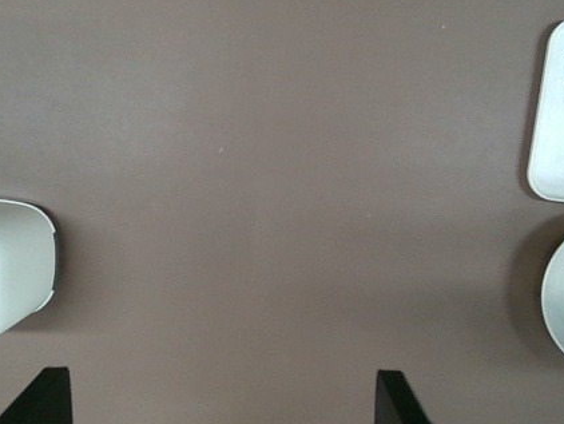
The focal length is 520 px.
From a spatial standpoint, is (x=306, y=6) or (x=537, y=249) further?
(x=537, y=249)

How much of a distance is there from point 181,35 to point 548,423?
26.48 inches

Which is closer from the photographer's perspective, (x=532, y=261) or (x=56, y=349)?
(x=56, y=349)

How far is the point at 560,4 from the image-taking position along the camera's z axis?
0.636 metres

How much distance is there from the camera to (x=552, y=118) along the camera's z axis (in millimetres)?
643

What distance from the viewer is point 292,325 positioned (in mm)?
645

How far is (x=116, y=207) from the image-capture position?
24.17 inches

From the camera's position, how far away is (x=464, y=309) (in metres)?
0.662

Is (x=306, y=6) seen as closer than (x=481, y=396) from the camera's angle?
Yes

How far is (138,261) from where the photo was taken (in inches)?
24.49

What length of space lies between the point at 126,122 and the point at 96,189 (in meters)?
0.088

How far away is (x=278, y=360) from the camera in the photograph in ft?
2.126

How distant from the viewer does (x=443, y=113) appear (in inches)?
25.07

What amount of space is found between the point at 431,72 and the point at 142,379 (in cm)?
51.5

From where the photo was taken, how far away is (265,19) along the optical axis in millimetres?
608

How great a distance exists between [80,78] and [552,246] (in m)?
0.614

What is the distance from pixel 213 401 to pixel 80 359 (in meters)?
0.172

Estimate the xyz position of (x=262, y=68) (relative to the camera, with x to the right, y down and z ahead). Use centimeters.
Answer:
(-2.4, -17.0, 61.3)

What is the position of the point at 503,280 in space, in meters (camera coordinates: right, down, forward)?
(0.276, 0.085, 0.663)

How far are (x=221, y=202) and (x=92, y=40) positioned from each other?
243mm

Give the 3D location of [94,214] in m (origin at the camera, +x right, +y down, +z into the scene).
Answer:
(-0.227, 0.003, 0.613)
